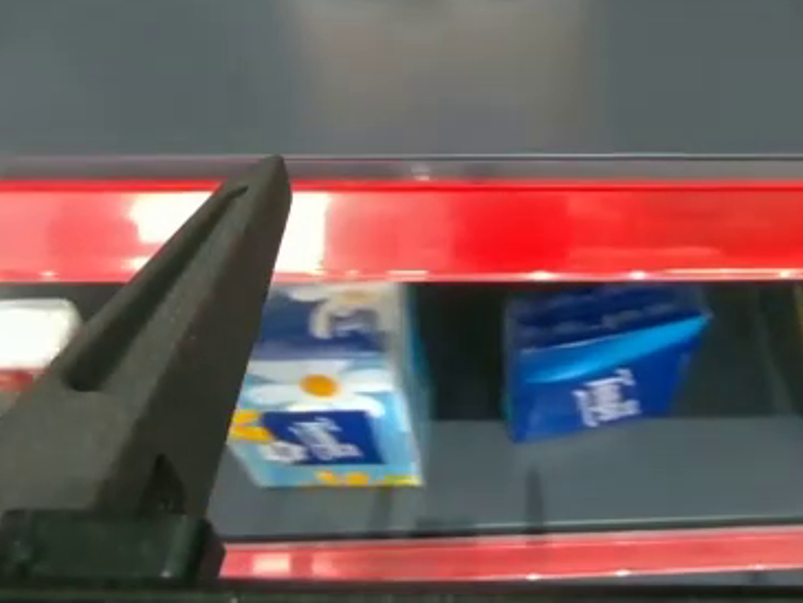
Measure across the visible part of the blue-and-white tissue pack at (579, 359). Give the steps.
True size ≈ 14.7 cm
Opposite edges: (506, 370), (695, 343)
Size in the image = √((695 − 506)² + (370 − 343)²) = 191 px
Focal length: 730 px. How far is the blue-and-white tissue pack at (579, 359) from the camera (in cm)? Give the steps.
Distance from the camera = focal length × true size ÷ size in the image = 730 × 14.7 ÷ 191 = 56.2 cm
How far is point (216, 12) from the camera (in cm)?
32.8
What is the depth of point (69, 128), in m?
0.277
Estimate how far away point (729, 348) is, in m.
0.684
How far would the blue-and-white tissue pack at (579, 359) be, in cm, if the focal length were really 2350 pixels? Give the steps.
Distance from the camera = focal length × true size ÷ size in the image = 2350 × 14.7 ÷ 191 = 180.9 cm
